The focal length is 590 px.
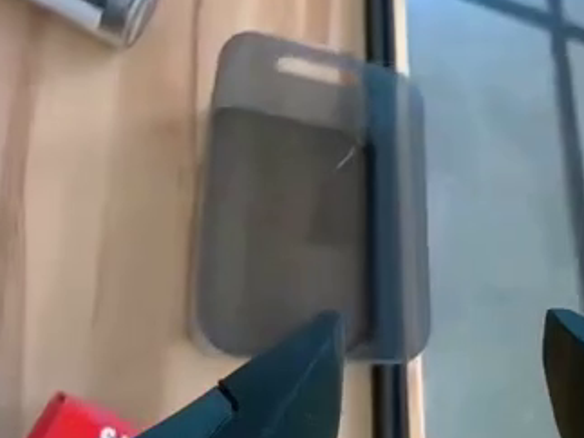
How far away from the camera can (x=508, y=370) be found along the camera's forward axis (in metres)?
1.45

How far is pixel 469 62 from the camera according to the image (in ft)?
5.58

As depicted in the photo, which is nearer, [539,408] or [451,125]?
[539,408]

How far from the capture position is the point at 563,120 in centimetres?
177.1

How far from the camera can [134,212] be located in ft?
1.32

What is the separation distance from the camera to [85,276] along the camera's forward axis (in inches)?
15.01

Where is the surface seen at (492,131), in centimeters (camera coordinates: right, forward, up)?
(58.3, 165.7, 25.7)

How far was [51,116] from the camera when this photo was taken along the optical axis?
0.40 metres

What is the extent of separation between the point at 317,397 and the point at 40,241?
1.089ft

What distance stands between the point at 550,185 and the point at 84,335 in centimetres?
159.1

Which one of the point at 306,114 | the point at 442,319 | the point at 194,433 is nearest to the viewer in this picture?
the point at 194,433

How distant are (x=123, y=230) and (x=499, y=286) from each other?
1309 millimetres

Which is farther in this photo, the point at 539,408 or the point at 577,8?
the point at 577,8

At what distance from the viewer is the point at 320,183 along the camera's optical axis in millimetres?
451

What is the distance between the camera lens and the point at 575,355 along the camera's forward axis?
0.08 m

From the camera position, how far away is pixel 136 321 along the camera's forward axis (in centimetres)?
38.2

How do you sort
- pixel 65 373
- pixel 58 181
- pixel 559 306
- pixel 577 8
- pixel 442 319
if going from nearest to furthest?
pixel 65 373
pixel 58 181
pixel 442 319
pixel 559 306
pixel 577 8

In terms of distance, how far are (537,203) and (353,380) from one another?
1408 mm

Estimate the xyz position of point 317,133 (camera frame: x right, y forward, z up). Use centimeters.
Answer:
(2.1, 46.3, 6.6)

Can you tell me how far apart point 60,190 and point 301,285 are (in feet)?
0.53

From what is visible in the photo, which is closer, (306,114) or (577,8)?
(306,114)

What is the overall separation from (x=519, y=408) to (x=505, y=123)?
2.668ft

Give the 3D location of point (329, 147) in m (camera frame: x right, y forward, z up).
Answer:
(0.031, 0.463, 0.055)
